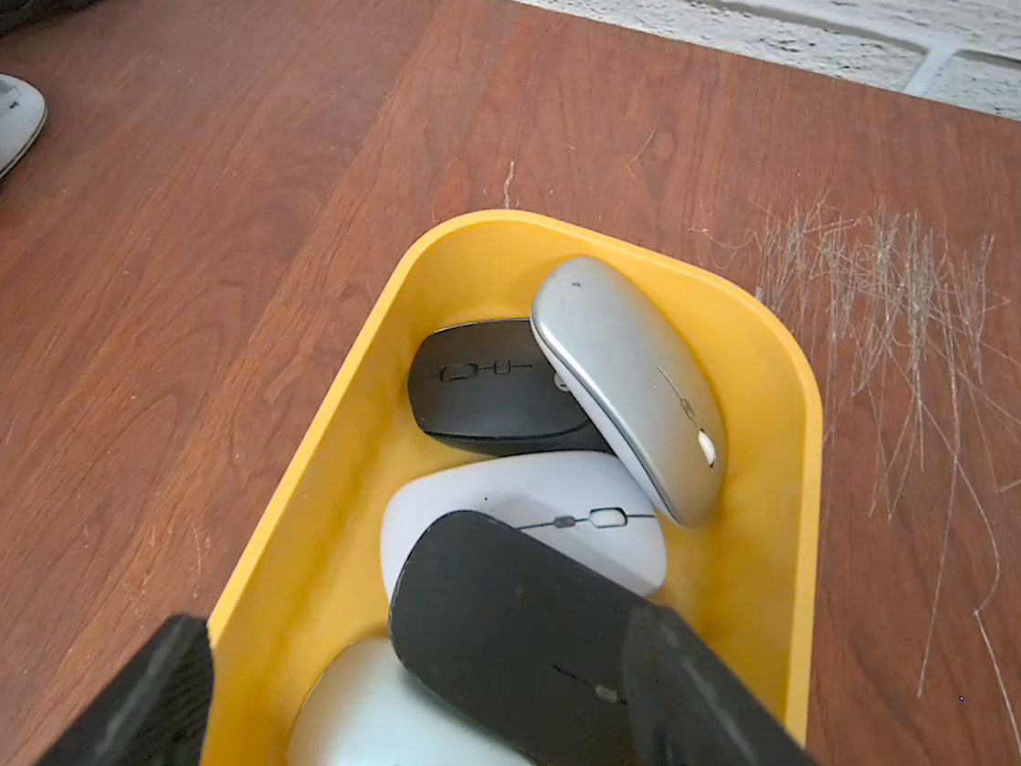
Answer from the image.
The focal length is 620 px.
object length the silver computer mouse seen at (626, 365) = 10.6cm
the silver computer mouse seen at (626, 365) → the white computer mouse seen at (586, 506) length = 5.4cm
